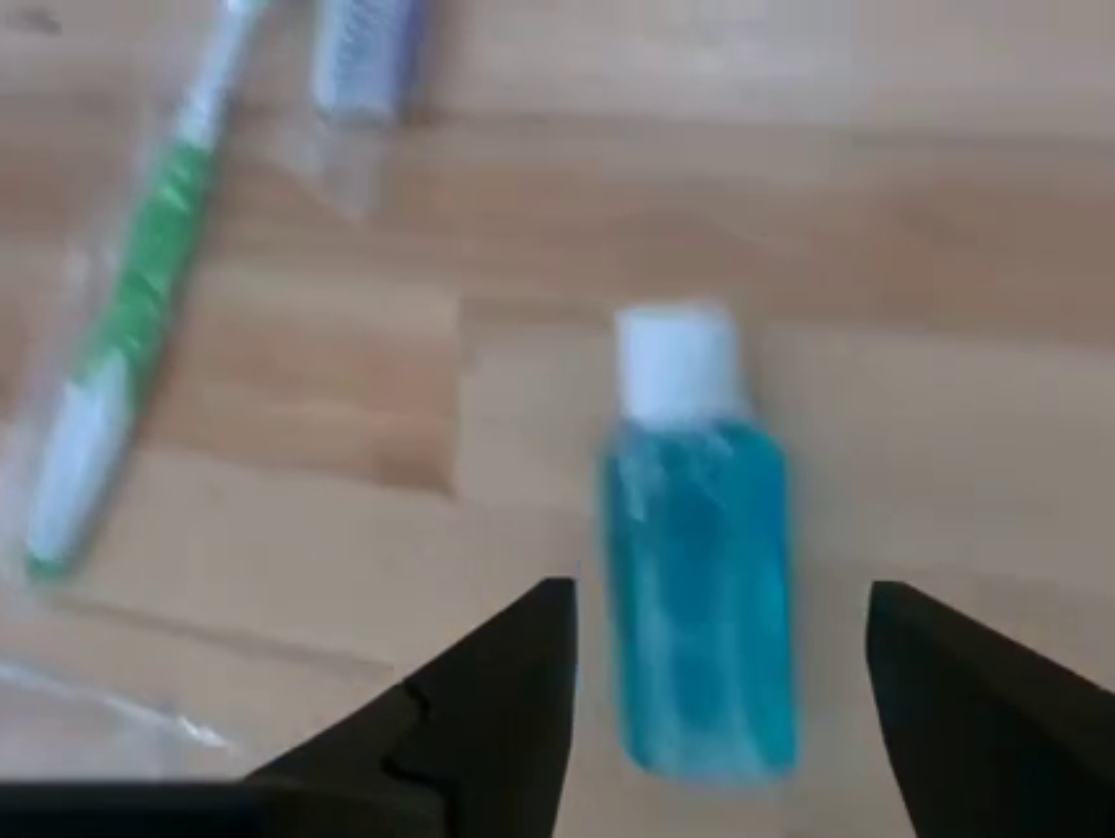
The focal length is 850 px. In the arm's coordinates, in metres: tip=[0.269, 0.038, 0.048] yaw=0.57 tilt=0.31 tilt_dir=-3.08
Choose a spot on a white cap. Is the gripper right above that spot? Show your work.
White cap: at (680, 338)
Spot straight below the gripper: (770, 523)
Offset right in the image ~ -0.016 m
Offset up in the image ~ 0.033 m
Image right, in the arm's axes = (cos(yaw), sin(yaw)) = (cos(0.57), sin(0.57)) = (0.842, 0.540)
Image up, in the arm's axes = (-sin(yaw), cos(yaw)) = (-0.540, 0.842)
Move = offset right * image right + offset up * image up = -0.016 * (0.842, 0.540) + 0.033 * (-0.540, 0.842) = (-0.031, 0.019) m
New position = tip + move = (0.269, 0.038) + (-0.031, 0.019) = (0.238, 0.057) m
Length of the move = sqrt((-0.031)**2 + 0.019**2) = 0.036 m
Lined up (within 0.02 m)? 0.036 >= 0.02, so no
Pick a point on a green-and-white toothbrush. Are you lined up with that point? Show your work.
Green-and-white toothbrush: at (110, 380)
Spot straight below the gripper: (770, 523)
Offset right in the image ~ -0.154 m
Offset up in the image ~ 0.021 m
Image right, in the arm's axes = (cos(yaw), sin(yaw)) = (cos(0.57), sin(0.57)) = (0.842, 0.540)
Image up, in the arm's axes = (-sin(yaw), cos(yaw)) = (-0.540, 0.842)
Move = offset right * image right + offset up * image up = -0.154 * (0.842, 0.540) + 0.021 * (-0.540, 0.842) = (-0.141, -0.065) m
New position = tip + move = (0.269, 0.038) + (-0.141, -0.065) = (0.128, -0.027) m
Length of the move = sqrt((-0.141)**2 + (-0.065)**2) = 0.155 m
Lined up (within 0.02 m)? 0.155 >= 0.02, so no
